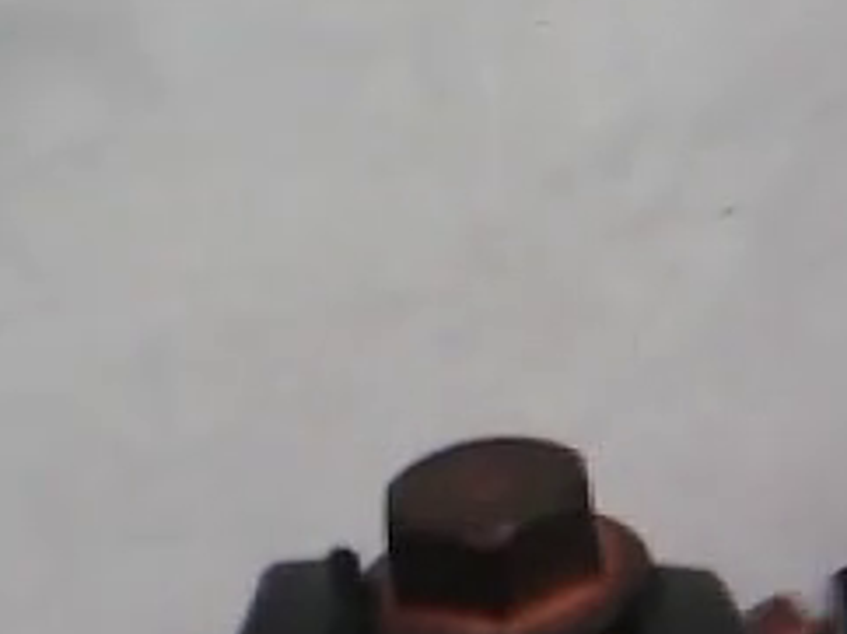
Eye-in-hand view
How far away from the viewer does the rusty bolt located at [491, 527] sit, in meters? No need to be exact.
Depth: 0.11m.
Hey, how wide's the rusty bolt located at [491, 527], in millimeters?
Looks like 13mm.
